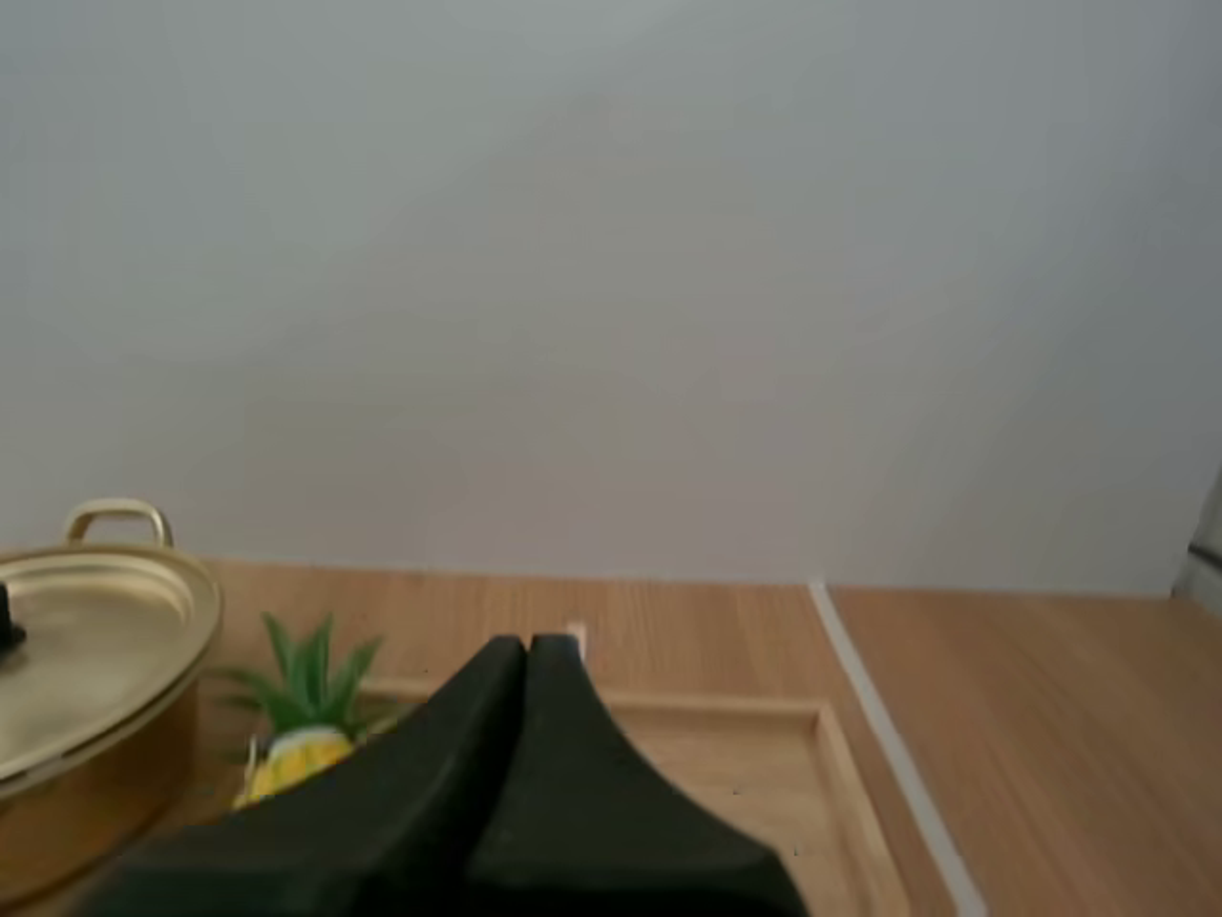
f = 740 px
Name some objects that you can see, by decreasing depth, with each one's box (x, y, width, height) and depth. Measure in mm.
- wooden tray: [365, 678, 544, 239]; 346 mm
- gold pot with lid: [0, 499, 221, 412]; 304 mm
- toy pineapple: [214, 613, 166, 195]; 294 mm

